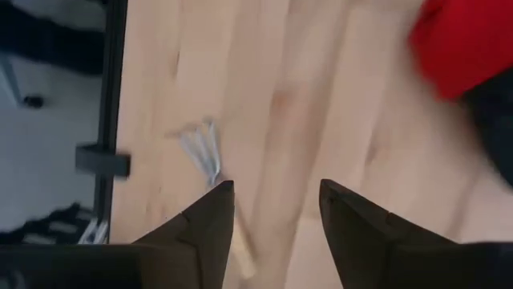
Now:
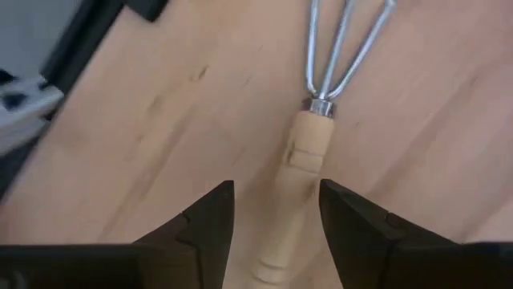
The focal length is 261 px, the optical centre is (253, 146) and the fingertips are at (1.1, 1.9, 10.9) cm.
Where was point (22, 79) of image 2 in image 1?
[89, 224]
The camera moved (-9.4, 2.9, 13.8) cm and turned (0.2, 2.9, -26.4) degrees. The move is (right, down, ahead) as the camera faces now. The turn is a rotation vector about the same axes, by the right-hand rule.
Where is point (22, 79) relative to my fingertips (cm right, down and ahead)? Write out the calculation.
In image 1: (89, 224)
Lens distortion: small
With the camera's turn undone = (89, 224) rotated by (-0.2, -2.9, 26.4) degrees = (51, 141)
Shift in y = 141 - 79 = 62 px
Pixels from centre = 141 - 146 = -5 px
Depth = (focal length · move down - pixels from centre · move ahead) / shift = (261 · 2.9 - (-5) · 13.8) / 62 = (756.9 - (-69)) / 62 = 825.9 / 62 = 13.3 cm
Right of the camera ≈ -12.0 cm
Down from the camera ≈ -3.5 cm
From the fingertips = (right, down, depth) - fingertips = (-12.0, -3.5, 13.3) - (1.1, 1.9, 10.9) = (-13.1, -5.4, 2.4) cm
Between the fingers? no
